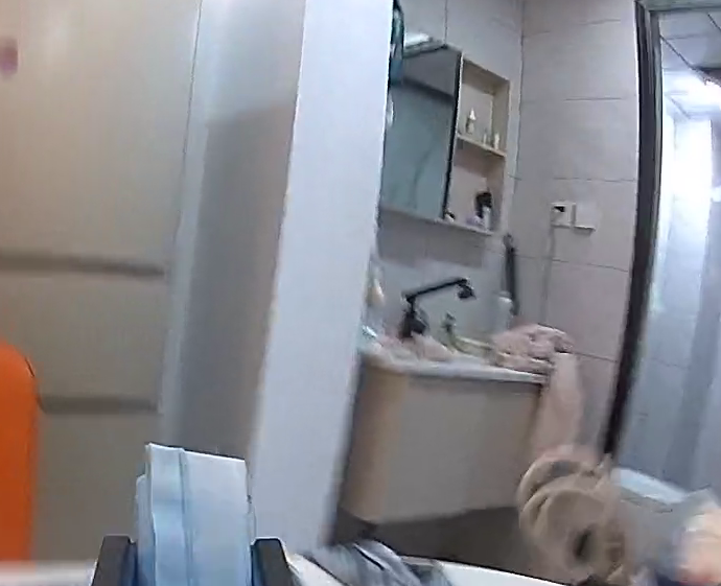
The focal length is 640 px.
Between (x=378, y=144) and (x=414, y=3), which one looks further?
(x=414, y=3)

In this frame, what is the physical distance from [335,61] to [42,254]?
77.9 centimetres

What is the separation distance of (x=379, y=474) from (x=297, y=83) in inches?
37.20

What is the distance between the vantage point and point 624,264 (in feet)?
6.606

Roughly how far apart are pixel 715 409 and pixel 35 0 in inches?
132.46

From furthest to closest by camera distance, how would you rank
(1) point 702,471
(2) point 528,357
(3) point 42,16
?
1. (1) point 702,471
2. (2) point 528,357
3. (3) point 42,16

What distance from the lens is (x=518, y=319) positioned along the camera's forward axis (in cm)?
232.3

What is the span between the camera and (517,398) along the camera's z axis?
1.838 metres

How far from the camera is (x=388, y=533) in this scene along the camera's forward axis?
7.057 feet

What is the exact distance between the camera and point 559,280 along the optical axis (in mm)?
2204

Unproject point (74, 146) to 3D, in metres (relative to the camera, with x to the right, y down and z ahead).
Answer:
(-0.468, -0.262, 0.997)

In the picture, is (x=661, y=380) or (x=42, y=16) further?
(x=661, y=380)

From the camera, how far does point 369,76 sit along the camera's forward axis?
4.732 feet

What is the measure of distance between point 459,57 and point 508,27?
42.1 cm

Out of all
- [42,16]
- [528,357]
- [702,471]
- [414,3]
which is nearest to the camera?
[42,16]

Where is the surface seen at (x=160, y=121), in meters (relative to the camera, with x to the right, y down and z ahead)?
(-0.342, -0.315, 1.089)

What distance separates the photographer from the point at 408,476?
5.316ft

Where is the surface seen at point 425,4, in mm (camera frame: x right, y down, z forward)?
(280, -1006, 2102)

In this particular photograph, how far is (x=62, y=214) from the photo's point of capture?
0.993m

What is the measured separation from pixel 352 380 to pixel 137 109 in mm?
768

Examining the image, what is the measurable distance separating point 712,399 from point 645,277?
4.901 ft

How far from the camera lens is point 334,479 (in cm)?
148.0
